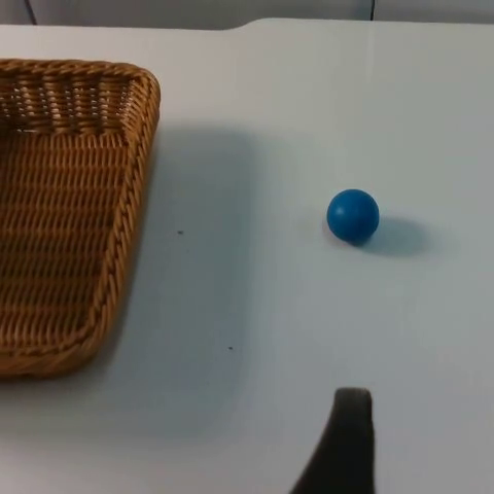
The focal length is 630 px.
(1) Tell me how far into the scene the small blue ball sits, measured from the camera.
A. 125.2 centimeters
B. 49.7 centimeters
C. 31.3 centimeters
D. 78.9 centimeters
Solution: B.
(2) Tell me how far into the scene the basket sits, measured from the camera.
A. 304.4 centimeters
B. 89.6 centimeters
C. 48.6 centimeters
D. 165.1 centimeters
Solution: C.
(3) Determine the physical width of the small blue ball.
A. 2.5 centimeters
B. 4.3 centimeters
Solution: B.
